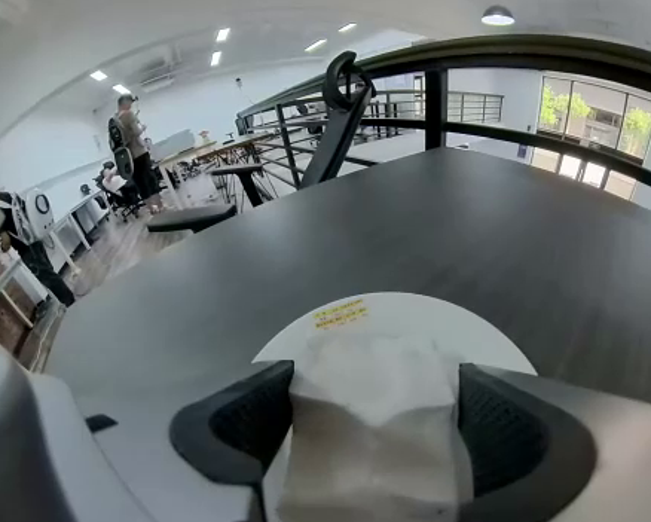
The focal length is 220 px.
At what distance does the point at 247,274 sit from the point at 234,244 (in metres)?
0.07

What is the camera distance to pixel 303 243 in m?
0.25

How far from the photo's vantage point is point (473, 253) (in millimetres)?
174

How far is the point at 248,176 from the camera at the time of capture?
1.03 meters

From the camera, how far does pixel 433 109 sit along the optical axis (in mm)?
543

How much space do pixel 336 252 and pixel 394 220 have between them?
0.08 meters

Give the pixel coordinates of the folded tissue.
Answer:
(370, 449)

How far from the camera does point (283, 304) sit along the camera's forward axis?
186 millimetres

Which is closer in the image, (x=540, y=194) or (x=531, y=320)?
(x=531, y=320)

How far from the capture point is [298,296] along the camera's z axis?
0.19 m

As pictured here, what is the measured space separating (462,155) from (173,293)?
1.832 ft

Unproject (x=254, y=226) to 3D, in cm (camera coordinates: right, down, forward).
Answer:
(-9.6, -4.5, 30.4)

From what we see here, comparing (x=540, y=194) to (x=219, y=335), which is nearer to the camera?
(x=219, y=335)

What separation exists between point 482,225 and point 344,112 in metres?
0.57

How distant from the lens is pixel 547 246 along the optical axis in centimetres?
15.2

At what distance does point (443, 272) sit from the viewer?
0.17 metres

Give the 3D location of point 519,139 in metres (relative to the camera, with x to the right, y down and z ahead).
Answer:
(0.490, -0.326, 0.401)

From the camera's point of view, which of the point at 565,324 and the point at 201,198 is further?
the point at 201,198
